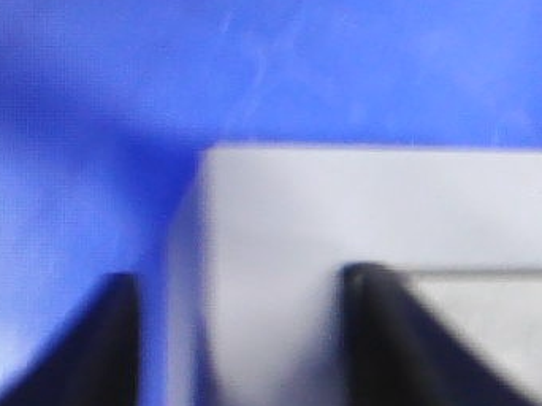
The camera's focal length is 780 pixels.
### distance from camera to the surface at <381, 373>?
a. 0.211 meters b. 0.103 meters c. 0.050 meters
b. 0.103 meters

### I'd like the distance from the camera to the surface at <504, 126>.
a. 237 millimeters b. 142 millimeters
a. 237 millimeters

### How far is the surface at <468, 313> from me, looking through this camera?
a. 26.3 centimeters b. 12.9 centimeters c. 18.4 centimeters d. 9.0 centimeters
b. 12.9 centimeters

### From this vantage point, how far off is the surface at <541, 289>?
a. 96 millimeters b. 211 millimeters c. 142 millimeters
c. 142 millimeters

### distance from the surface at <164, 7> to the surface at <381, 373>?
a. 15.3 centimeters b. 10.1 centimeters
a. 15.3 centimeters

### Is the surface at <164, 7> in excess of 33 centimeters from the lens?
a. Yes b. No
b. No

